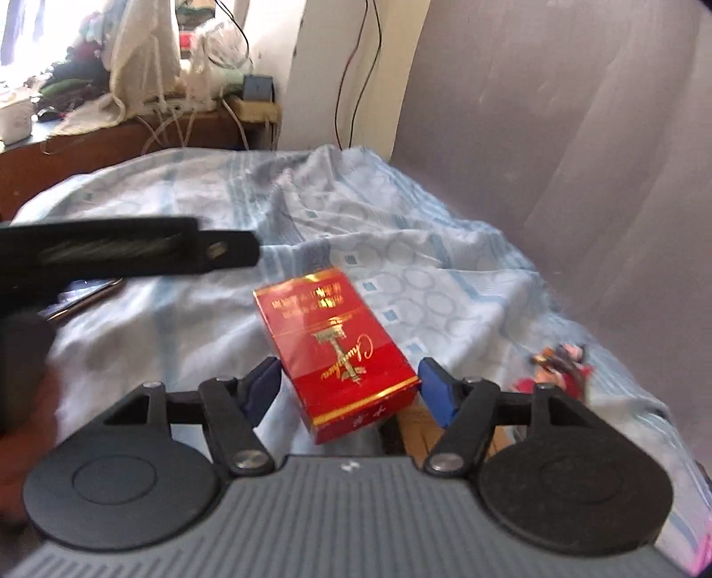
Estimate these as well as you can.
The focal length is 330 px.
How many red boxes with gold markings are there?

There is one red box with gold markings.

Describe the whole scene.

A dark gripper with blue pads is at or around a red and gold box above a pale sheet with blue patterns. A small colourful figure sits to the right, in front of a plain grey surface. In the background at the upper left, there is a cluttered surface with fabric and cables.

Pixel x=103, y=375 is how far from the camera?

0.152 meters

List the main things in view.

Gripper, red box, patterned sheet, small figurine, hanging wires, grey backdrop, cluttered surface

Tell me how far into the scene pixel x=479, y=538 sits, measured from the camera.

0.037 meters

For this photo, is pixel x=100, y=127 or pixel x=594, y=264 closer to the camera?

pixel x=594, y=264

